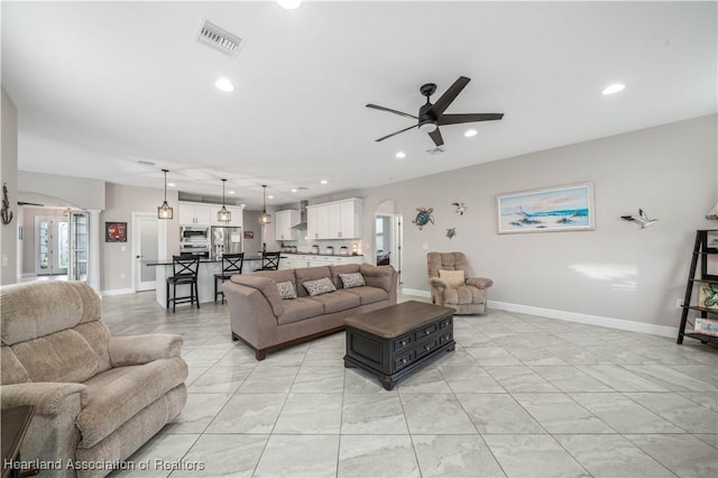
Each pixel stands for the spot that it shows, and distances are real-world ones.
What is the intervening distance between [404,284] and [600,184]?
13.2ft

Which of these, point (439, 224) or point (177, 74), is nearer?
point (177, 74)

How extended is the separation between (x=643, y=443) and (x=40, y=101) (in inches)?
224

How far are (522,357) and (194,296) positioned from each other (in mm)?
5769

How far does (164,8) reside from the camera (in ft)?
5.22

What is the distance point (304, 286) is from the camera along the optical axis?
384cm

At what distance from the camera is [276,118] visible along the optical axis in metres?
2.99

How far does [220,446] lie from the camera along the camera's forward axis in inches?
66.9

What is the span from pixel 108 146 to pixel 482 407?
559cm

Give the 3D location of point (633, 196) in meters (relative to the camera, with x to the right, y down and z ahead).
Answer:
(3.71, -0.57, 3.56)

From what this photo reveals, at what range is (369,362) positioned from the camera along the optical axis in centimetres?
248

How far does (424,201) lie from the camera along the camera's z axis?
5895mm

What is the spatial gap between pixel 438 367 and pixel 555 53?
2.92 m

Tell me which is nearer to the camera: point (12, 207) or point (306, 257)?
point (12, 207)

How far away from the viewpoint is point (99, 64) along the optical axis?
6.79 ft

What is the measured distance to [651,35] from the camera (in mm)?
1883

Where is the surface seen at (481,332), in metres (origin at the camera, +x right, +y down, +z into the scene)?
(1.71, 1.30, 3.66)

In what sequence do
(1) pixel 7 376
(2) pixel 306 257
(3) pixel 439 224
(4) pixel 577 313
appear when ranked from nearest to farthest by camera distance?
(1) pixel 7 376
(4) pixel 577 313
(3) pixel 439 224
(2) pixel 306 257

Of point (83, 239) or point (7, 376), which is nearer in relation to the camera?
point (7, 376)

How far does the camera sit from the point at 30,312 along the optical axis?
159cm

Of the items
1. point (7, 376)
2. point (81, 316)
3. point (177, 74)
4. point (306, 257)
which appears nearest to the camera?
point (7, 376)

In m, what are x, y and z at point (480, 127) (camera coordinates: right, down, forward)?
(1.55, -1.42, 3.36)

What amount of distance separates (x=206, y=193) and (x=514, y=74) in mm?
7931
